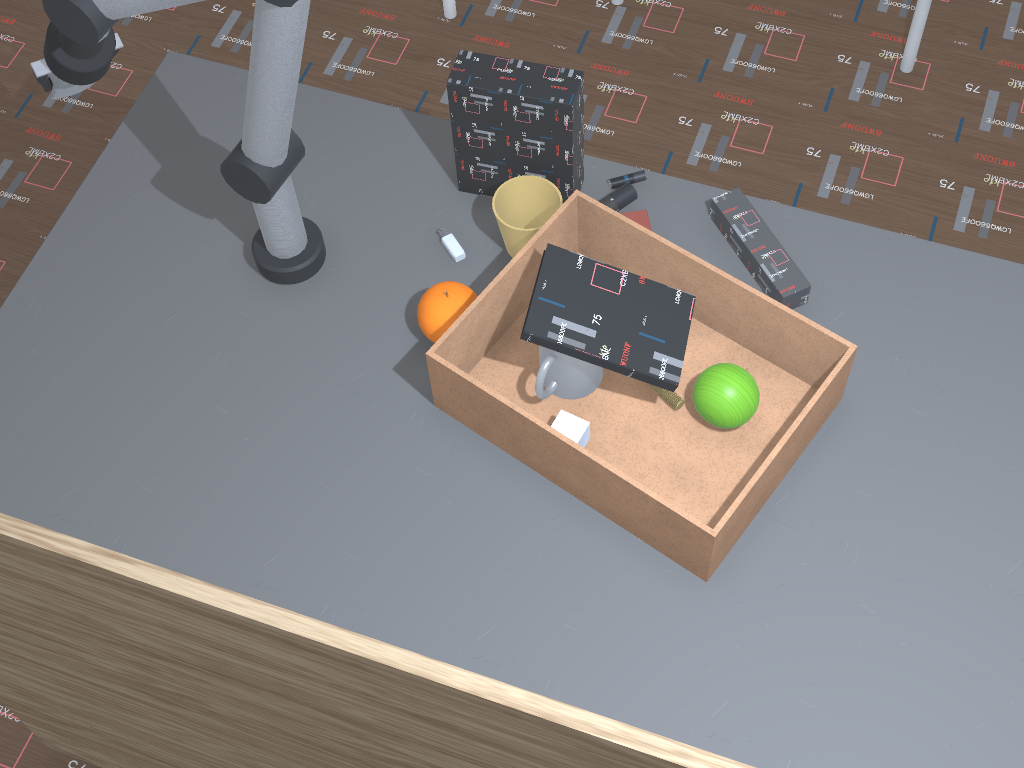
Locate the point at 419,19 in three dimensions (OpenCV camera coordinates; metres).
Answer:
(-0.209, -0.825, 3.240)

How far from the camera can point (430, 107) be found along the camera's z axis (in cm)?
310.0

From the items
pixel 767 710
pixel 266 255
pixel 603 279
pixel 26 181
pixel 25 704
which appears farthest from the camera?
pixel 26 181

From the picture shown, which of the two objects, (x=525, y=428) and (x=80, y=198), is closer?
(x=525, y=428)

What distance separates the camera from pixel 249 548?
168.0cm

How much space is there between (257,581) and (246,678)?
0.136 m

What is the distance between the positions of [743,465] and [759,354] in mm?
158

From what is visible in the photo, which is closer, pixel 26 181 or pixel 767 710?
pixel 767 710

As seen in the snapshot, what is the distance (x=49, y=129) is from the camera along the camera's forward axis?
311.3 cm

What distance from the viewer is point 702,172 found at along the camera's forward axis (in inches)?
117.10

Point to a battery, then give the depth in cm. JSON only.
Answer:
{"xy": [620, 197], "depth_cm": 189.9}

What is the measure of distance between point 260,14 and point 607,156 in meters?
1.628

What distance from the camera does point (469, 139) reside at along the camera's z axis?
1848 millimetres

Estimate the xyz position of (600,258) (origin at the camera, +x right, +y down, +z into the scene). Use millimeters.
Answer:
(115, -163, 1859)

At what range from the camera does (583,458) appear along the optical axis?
160.0 centimetres

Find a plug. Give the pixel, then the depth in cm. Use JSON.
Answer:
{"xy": [451, 245], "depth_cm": 188.4}

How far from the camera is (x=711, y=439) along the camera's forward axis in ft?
5.666

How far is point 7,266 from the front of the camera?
2.922 meters

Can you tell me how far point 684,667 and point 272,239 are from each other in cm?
74.3
